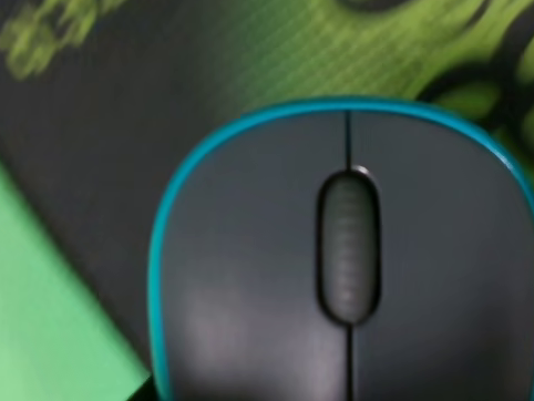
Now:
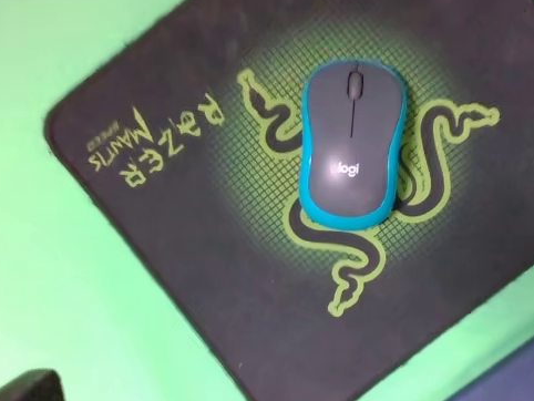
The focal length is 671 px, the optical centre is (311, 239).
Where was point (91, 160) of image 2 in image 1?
out of view
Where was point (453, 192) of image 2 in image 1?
out of view
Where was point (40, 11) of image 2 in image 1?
out of view
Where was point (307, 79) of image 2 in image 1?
out of view
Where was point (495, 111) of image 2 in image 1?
out of view
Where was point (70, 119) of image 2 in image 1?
out of view
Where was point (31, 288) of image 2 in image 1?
out of view
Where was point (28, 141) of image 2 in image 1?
out of view
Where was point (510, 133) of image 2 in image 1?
out of view
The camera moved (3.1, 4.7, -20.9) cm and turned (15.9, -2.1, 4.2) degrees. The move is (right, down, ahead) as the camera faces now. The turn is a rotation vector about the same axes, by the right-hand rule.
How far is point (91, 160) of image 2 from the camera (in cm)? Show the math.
Match in image 1: out of view, so can't triangulate
Estimated depth ≈ 40.5 cm
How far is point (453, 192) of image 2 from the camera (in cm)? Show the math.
Match in image 1: out of view, so can't triangulate
Estimated depth ≈ 39.8 cm
